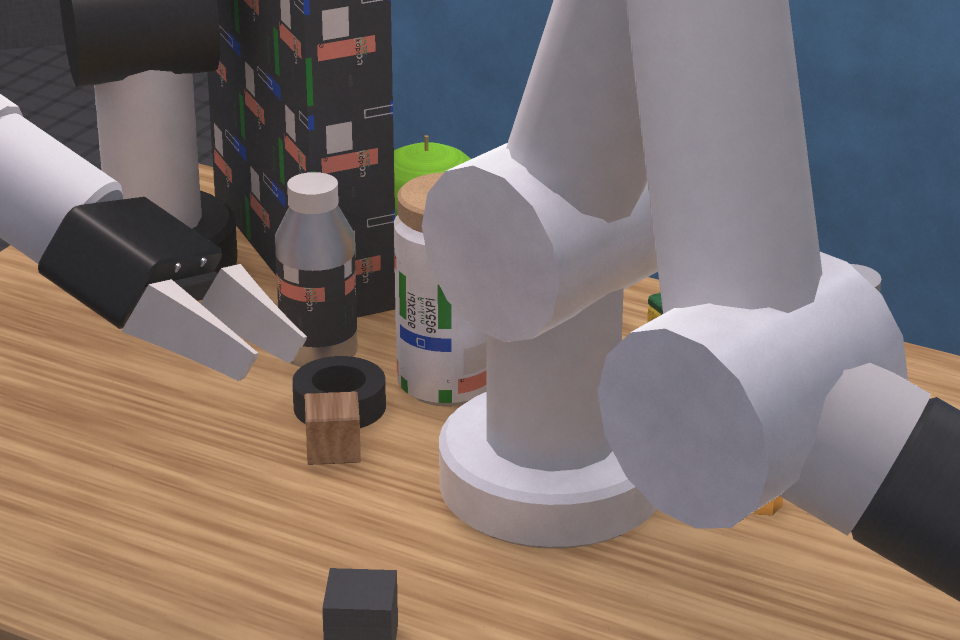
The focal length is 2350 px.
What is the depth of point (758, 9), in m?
1.044
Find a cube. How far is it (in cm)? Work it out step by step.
Position in the image: (332, 428)
Edges: (331, 393), (334, 463)
Size in the image = sqrt((334 - 331)^2 + (463 - 393)^2) = 70 px
True size: about 4.0 cm
Distance = focal length * true size / size in the image = 2350 * 4.0 / 70 = 134.3 cm
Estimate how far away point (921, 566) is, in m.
1.032
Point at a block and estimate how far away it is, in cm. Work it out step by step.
Position in the image: (360, 605)
Edges: (323, 604), (397, 604)
Size in the image = 397 - 323 = 74 px
True size: about 3.7 cm
Distance = focal length * true size / size in the image = 2350 * 3.7 / 74 = 117.5 cm
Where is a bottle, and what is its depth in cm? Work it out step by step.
Position in the image: (317, 268)
Edges: (311, 172), (319, 358)
Size in the image = sqrt((319 - 311)^2 + (358 - 172)^2) = 186 px
True size: about 11.4 cm
Distance = focal length * true size / size in the image = 2350 * 11.4 / 186 = 144.0 cm
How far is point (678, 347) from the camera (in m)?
1.014
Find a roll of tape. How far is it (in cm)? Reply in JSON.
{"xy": [342, 380], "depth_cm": 140.0}
